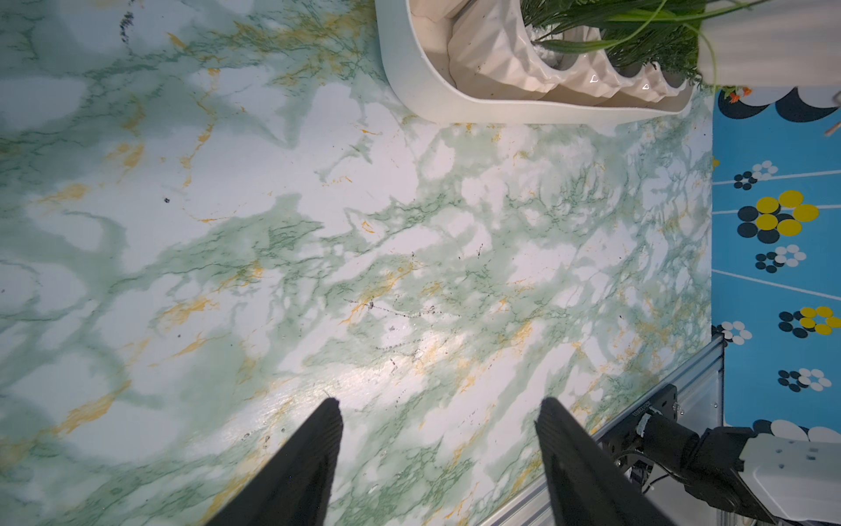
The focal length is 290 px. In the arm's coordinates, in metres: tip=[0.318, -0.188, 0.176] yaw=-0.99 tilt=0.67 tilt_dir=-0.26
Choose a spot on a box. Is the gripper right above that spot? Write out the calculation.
Box: at (423, 90)
Where the gripper would land: (331, 307)
Error right in the image ≈ 0.053 m
Error up in the image ≈ 0.147 m
Image right, in the arm's axes = (cos(yaw), sin(yaw)) = (cos(-0.99), sin(-0.99)) = (0.549, -0.836)
Image up, in the arm's axes = (-sin(yaw), cos(yaw)) = (0.836, 0.549)
Move = error right × image right + error up × image up = 0.053 × (0.549, -0.836) + 0.147 × (0.836, 0.549) = (0.152, 0.036) m
Target = tip + move = (0.318, -0.188) + (0.152, 0.036) = (0.470, -0.152) m
Distance to move = √(0.152² + 0.036²) = 0.156 m
Lined up (within 0.02 m)? 0.156 ≥ 0.02, so no
